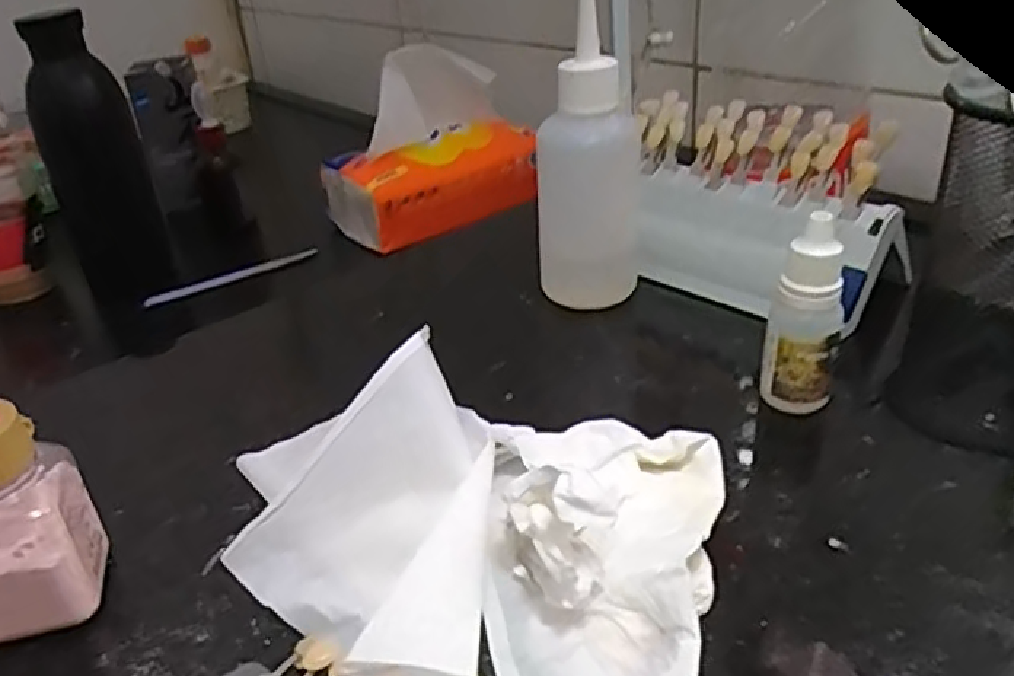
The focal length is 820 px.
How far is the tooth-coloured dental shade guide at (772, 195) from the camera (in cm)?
38.8
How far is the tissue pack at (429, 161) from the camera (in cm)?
67.7
